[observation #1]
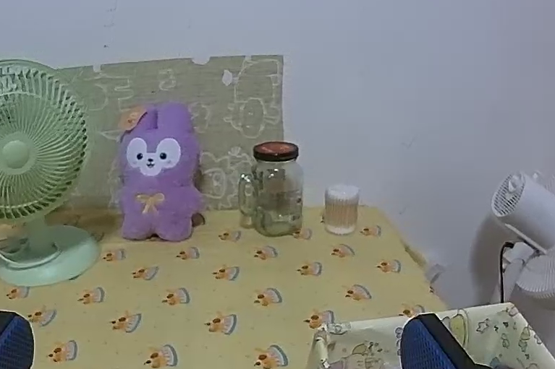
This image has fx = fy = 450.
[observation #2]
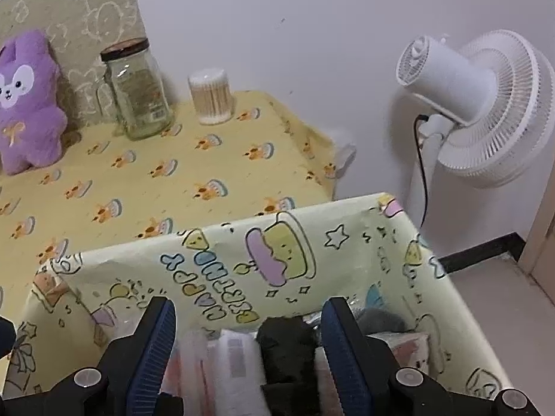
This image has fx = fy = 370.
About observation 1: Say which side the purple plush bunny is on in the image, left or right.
left

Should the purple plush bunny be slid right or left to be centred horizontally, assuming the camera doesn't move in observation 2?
right

